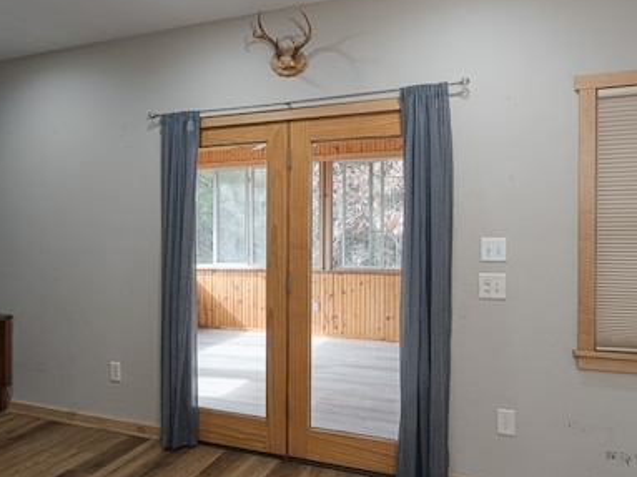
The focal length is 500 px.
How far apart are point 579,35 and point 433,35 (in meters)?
0.70

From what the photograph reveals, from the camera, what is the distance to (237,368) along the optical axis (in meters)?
3.18

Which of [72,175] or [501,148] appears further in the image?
[72,175]

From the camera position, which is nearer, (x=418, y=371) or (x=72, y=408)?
(x=418, y=371)

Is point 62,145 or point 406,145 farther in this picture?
point 62,145

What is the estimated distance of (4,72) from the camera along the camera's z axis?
148 inches

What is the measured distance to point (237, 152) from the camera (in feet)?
10.3

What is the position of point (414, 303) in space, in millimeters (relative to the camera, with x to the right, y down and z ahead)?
(502, 344, 2643)

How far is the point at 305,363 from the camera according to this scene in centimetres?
295

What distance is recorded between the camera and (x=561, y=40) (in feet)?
8.36

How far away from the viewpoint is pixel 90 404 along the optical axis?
11.4 ft

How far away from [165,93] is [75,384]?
2181mm

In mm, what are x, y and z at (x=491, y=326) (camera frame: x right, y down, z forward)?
(892, 461, 2626)

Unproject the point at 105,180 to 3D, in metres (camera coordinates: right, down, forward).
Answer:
(-1.50, -0.41, 3.43)

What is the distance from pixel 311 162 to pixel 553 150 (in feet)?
4.17

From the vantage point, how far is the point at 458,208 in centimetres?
268

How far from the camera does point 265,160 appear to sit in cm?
306

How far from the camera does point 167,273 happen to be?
3145mm

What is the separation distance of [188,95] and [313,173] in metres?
1.01

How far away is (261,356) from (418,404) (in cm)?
100

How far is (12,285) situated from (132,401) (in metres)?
1.38
